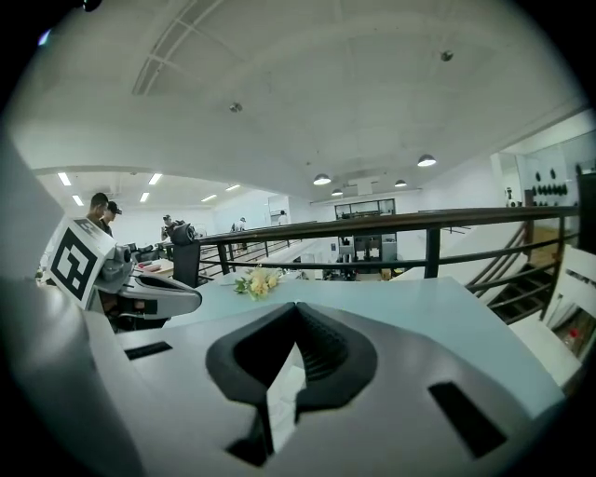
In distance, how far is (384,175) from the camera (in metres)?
4.95

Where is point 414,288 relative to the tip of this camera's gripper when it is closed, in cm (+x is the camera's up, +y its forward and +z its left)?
(-13.5, 30.1, -42.4)

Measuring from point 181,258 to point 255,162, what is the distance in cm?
308.1

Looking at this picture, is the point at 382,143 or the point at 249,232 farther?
the point at 382,143

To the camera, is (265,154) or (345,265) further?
(265,154)

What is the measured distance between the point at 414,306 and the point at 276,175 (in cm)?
440.6

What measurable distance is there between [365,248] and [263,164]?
19.721 ft

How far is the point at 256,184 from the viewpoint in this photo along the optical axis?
3501mm

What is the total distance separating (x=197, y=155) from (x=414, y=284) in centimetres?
323.6

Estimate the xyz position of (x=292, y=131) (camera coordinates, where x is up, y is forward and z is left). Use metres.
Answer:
(2.682, 3.114, 0.171)

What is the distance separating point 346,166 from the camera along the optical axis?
4.89m

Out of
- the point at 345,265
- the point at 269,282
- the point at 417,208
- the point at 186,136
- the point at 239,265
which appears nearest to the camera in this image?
the point at 269,282

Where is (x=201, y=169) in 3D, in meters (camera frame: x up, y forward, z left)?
(1.251, 2.153, 1.817)

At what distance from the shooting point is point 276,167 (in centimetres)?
395.9

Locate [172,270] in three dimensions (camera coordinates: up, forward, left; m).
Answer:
(-0.347, 1.118, 1.285)

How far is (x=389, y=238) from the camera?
6.19 meters

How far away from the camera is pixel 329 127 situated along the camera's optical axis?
2988mm

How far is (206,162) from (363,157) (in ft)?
15.46

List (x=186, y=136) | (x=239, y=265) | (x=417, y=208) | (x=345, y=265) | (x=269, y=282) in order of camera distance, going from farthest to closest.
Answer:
(x=417, y=208) > (x=186, y=136) > (x=239, y=265) > (x=345, y=265) > (x=269, y=282)

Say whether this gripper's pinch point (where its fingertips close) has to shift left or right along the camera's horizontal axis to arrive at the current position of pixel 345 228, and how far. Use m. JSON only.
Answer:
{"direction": "right", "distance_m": 0.217}

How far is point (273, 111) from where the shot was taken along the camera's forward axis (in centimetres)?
238.7

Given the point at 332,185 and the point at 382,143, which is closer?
the point at 382,143

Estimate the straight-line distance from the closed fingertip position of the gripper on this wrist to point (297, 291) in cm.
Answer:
47.3

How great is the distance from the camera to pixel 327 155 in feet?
13.87

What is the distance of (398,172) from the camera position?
4675 mm

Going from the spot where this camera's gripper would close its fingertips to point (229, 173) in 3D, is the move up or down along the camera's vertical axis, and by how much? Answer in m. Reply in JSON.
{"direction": "up", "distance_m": 1.416}

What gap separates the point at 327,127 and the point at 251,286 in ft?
13.01
